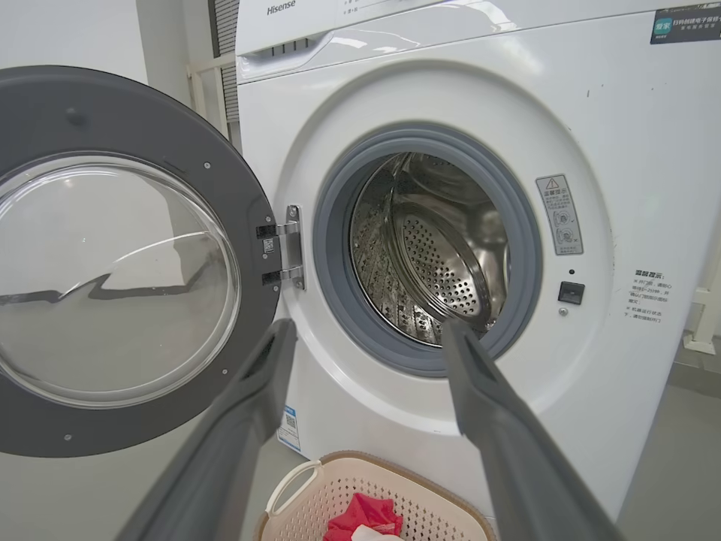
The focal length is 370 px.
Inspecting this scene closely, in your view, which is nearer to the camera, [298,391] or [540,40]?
[540,40]

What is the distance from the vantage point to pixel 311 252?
2.009 feet

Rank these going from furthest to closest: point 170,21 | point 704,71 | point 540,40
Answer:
point 170,21
point 540,40
point 704,71

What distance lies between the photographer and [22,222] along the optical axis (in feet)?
1.23

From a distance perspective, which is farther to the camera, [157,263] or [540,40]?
[157,263]

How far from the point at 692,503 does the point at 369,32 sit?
974mm

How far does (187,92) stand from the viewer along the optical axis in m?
2.08

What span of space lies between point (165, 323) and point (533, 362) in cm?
47.1

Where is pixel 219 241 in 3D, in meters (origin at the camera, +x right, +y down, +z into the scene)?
(-0.194, -0.039, 0.508)

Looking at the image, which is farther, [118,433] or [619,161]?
[118,433]

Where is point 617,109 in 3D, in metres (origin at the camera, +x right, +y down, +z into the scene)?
(0.221, -0.139, 0.325)

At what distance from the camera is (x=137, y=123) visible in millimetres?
437

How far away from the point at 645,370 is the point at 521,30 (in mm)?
346

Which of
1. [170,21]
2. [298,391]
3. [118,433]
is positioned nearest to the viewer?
[118,433]

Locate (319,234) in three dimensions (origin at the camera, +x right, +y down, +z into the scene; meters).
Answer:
(-0.066, -0.057, 0.589)

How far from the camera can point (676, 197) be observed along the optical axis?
313mm

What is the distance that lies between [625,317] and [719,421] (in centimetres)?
87.9

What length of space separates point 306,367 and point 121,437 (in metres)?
0.30

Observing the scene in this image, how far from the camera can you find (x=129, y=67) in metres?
1.58

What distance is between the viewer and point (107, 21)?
149.5 centimetres

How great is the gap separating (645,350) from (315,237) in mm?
447

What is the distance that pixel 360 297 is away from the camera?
656 mm

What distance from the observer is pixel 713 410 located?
0.90 meters
